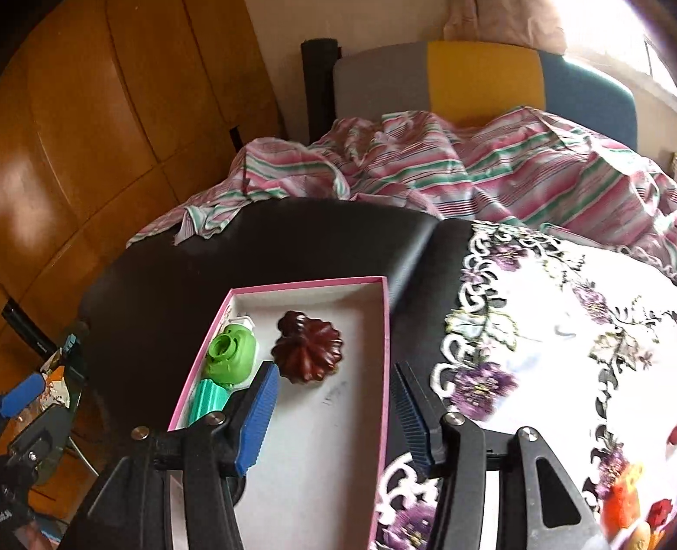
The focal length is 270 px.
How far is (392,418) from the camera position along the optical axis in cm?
18.8

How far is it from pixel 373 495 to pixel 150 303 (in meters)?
0.469

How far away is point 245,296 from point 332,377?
0.151 meters

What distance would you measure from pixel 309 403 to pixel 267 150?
675mm

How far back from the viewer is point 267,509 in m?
0.142

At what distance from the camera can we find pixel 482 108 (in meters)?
0.608

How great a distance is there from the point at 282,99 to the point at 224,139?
17.87 inches

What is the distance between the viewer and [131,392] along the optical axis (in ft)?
0.849

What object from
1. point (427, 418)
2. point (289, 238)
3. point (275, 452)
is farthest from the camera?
point (289, 238)

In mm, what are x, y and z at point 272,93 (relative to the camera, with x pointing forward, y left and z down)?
(1194, 354, -1012)

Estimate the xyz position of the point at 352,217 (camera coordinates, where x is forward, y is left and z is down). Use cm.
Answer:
(43.9, -2.3, -9.6)

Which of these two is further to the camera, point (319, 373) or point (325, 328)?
point (325, 328)

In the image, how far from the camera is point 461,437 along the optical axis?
61 millimetres

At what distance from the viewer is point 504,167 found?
47.3cm

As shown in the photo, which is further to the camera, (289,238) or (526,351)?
(289,238)

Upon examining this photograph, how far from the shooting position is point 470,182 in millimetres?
485

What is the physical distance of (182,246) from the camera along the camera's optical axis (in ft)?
1.745

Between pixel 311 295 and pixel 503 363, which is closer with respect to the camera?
pixel 503 363

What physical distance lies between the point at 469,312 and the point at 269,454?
233 millimetres

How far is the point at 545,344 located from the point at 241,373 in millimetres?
296

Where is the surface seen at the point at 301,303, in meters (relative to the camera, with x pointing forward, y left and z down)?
(0.298, 0.042, 0.032)

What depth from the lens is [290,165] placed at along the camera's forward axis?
0.630m

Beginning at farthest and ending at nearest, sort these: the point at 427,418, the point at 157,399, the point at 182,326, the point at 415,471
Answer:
the point at 182,326
the point at 157,399
the point at 415,471
the point at 427,418
